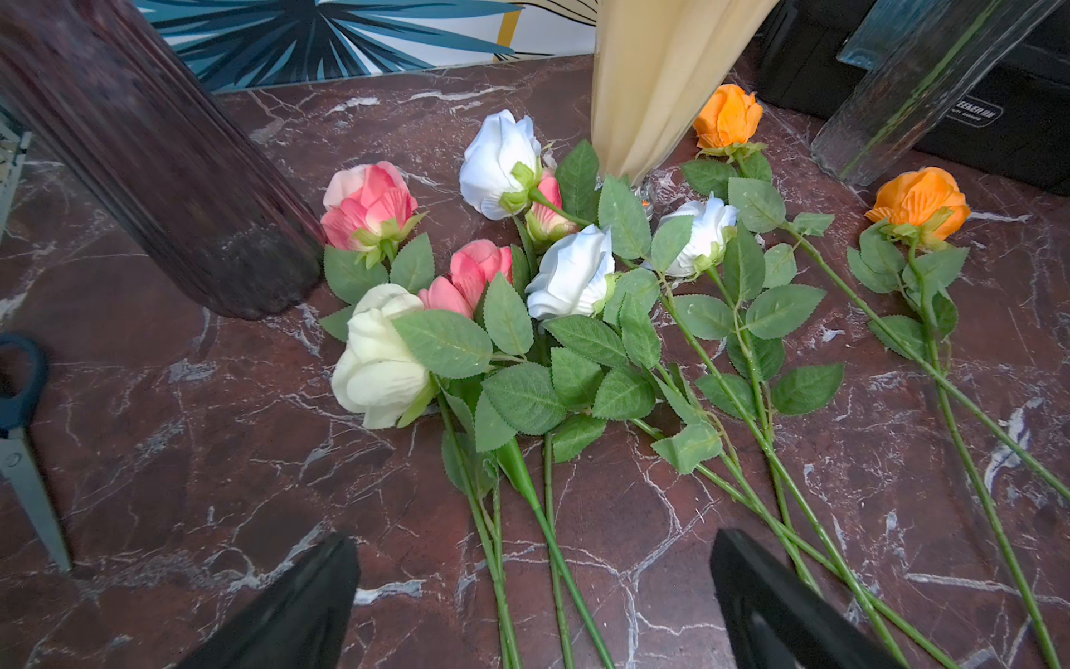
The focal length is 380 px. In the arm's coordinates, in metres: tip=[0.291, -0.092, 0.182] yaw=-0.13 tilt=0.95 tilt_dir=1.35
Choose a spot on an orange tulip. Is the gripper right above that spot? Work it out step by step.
Orange tulip: at (726, 124)
Going straight down, the gripper lands at: (504, 542)
Gap right in the picture ≈ 0.214 m
Gap up in the picture ≈ 0.356 m
Picture right, in the arm's axes = (cos(yaw), sin(yaw)) = (cos(-0.13), sin(-0.13)) = (0.992, -0.130)
Picture up, in the arm's axes = (-sin(yaw), cos(yaw)) = (0.130, 0.992)
Move = gap right × picture right + gap up × picture up = 0.214 × (0.992, -0.130) + 0.356 × (0.130, 0.992) = (0.259, 0.325) m
Goal = tip + move = (0.291, -0.092) + (0.259, 0.325) = (0.550, 0.233) m
Distance to move = √(0.259² + 0.325²) = 0.416 m
Lined up (within 0.02 m)? 0.416 ≥ 0.02, so no
